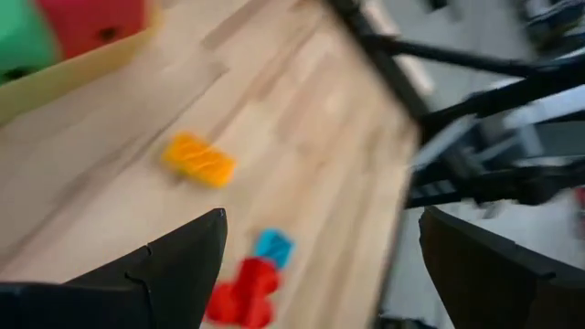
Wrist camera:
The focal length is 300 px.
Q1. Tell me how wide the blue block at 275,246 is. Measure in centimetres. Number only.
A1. 3.9

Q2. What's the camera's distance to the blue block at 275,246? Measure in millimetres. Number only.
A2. 313

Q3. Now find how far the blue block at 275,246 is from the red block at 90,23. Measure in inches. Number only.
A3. 9.7

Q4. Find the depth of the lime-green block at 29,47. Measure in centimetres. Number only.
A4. 17.3

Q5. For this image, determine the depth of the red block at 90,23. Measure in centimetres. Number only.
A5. 20.1

